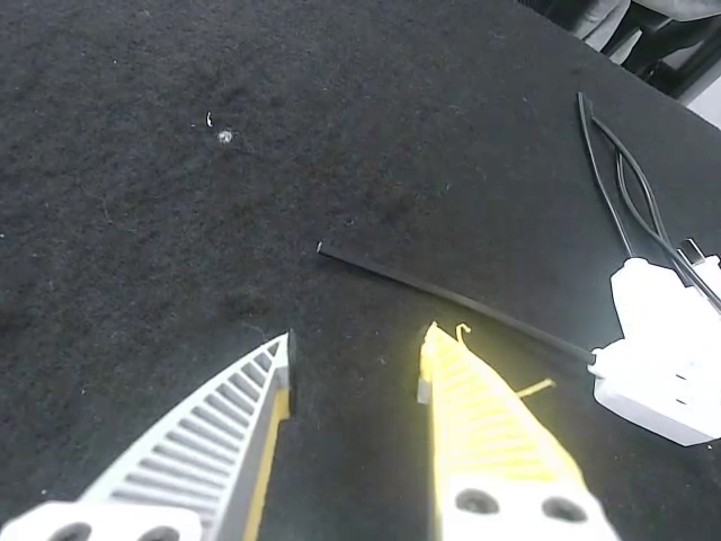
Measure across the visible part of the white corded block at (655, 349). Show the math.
True size ≈ 8.1 cm
Opposite edges: (655, 266), (655, 432)
Size in pixels = 432 − 266 = 166 px
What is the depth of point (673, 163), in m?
0.330
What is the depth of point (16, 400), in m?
0.159
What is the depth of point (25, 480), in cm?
15.0
